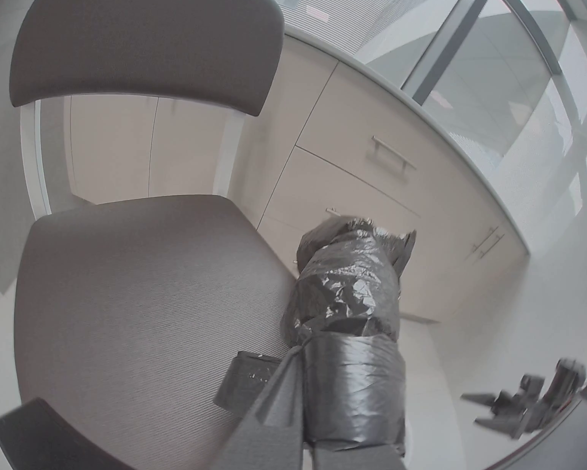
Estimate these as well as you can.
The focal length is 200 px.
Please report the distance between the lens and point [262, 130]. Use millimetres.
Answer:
448 mm
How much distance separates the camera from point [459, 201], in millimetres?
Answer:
514 mm
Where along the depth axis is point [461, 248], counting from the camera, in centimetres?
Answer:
63 cm
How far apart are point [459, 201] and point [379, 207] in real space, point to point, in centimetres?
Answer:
29 cm
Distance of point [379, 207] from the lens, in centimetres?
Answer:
56 cm
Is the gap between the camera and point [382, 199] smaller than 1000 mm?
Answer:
yes
